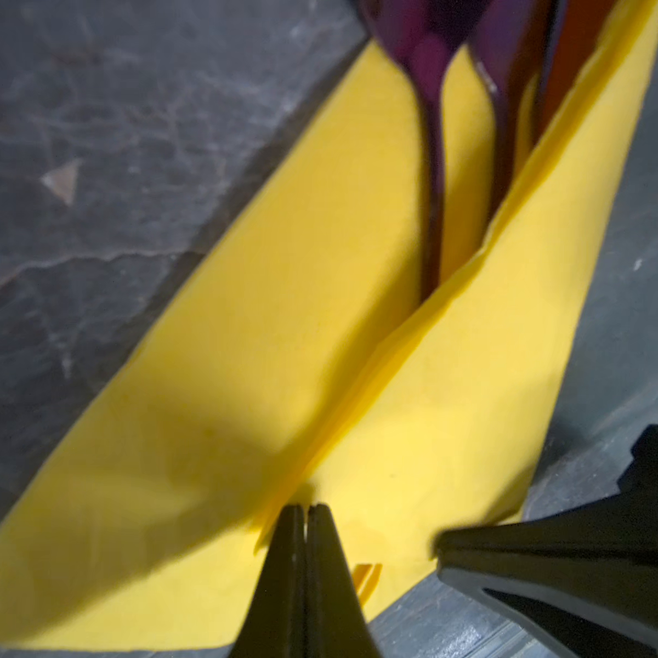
Prompt: If this photo were printed as a transparency, would the utensils near (435,171) appear on the left or right when viewed face-up?
Response: Right

Prompt: If the paper napkin near (226,370) swapped spots with whatever lies at the centre of the frame, would the centre item head left or right?
Response: Left

